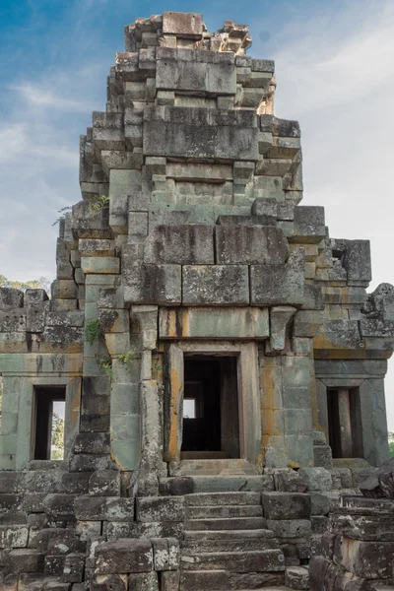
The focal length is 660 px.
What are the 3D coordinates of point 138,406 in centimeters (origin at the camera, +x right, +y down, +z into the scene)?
(-84, 159, 947)

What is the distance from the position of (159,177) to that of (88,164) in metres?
1.87

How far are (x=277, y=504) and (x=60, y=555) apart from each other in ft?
10.1

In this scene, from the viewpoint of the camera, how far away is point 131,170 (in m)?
11.0

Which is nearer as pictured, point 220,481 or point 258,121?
point 220,481

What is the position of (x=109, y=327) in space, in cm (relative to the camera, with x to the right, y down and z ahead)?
(-126, 46, 954)

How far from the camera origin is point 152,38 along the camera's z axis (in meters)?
12.0

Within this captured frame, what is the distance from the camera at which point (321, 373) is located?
1222cm

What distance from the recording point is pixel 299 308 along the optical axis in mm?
9602

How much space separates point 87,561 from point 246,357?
137 inches

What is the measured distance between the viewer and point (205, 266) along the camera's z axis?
931cm

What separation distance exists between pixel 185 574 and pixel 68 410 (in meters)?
4.43

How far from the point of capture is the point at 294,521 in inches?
326

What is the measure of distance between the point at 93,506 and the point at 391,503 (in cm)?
407

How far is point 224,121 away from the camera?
10734 millimetres

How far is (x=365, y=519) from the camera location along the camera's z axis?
229 inches

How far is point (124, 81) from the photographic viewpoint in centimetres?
1133

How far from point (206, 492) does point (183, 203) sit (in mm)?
4535

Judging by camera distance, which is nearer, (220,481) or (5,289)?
(220,481)

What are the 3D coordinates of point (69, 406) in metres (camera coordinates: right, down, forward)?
(-2.17, 1.88, 11.20)

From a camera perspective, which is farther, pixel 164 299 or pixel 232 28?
pixel 232 28
